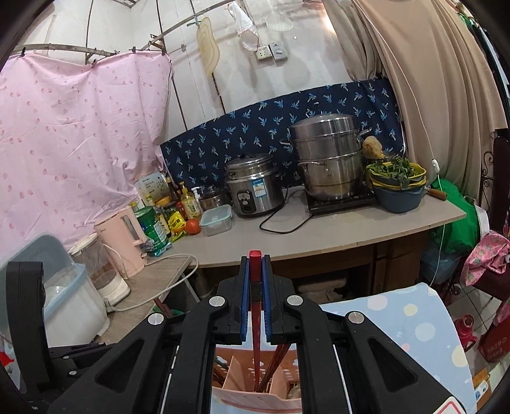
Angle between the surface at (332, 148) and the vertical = 4 deg
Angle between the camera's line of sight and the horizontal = 22 deg
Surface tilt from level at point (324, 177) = 85 deg
